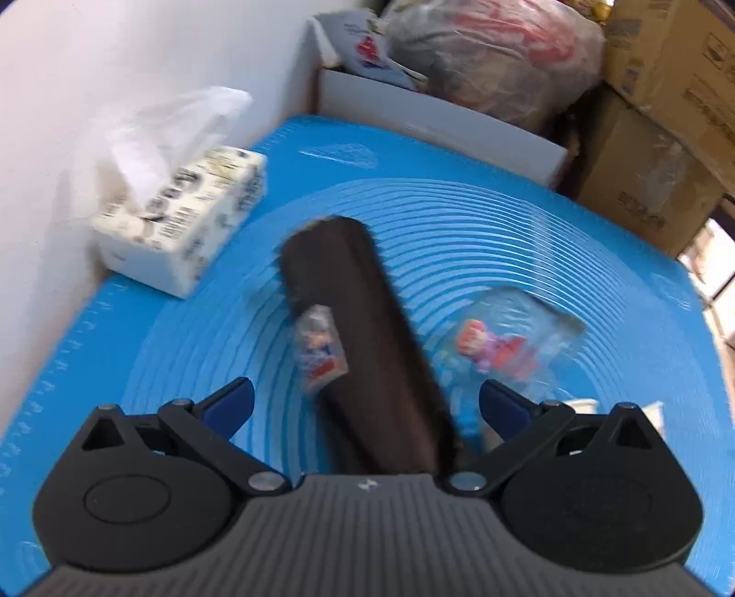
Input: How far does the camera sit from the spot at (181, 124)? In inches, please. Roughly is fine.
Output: 7 in
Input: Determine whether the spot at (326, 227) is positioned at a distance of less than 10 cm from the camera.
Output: No
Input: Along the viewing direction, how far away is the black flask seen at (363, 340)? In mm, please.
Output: 148 mm
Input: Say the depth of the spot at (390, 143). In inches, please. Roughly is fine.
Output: 16 in
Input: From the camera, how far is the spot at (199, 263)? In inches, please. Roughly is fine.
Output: 8 in
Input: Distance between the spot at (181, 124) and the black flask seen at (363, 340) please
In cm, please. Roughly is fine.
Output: 19 cm
